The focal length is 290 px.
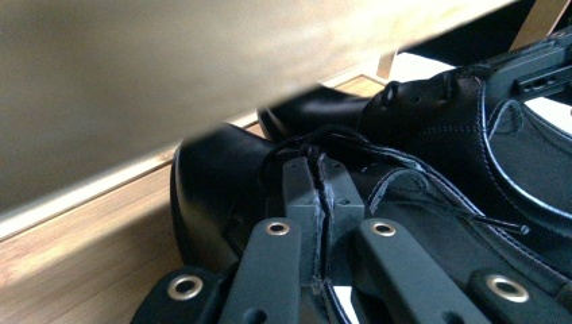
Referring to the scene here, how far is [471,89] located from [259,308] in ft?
0.430

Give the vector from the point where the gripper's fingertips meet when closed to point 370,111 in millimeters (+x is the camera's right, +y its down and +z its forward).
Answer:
(43, -39, 69)

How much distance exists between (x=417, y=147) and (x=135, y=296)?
19.5cm

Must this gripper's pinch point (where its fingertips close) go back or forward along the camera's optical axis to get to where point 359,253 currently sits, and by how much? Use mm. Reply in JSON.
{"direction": "back", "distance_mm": 46}

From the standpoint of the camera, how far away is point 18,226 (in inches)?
8.98

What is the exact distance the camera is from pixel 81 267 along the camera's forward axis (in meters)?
0.203

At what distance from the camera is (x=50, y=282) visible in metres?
0.195

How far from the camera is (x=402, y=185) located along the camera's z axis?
11.3cm

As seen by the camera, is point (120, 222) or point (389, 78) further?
point (389, 78)

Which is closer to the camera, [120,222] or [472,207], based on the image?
[472,207]

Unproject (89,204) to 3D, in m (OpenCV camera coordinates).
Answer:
(-0.164, 0.035, 0.243)

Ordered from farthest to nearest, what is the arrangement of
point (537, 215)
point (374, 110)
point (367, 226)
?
point (374, 110) > point (537, 215) > point (367, 226)

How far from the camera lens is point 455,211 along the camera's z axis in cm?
10.1

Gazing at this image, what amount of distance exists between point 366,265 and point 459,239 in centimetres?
5.0

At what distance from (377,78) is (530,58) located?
255 mm

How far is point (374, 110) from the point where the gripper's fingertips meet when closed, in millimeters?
89

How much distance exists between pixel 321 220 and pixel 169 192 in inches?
8.16

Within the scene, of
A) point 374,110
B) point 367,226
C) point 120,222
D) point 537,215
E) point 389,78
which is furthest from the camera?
point 389,78

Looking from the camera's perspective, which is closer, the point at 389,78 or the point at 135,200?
the point at 135,200

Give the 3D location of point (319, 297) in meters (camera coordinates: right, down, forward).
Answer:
(0.009, 0.036, 0.079)

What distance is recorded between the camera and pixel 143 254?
8.27 inches

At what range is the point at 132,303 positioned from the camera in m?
0.186

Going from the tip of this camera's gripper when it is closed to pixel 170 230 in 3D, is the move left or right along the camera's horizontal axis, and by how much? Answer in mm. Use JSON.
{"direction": "left", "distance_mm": 98}

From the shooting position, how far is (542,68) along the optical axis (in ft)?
0.491

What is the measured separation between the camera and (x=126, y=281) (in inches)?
7.72

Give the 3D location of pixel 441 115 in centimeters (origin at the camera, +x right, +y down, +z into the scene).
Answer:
(7.3, -2.2, 13.6)

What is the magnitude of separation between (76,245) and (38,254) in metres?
0.025
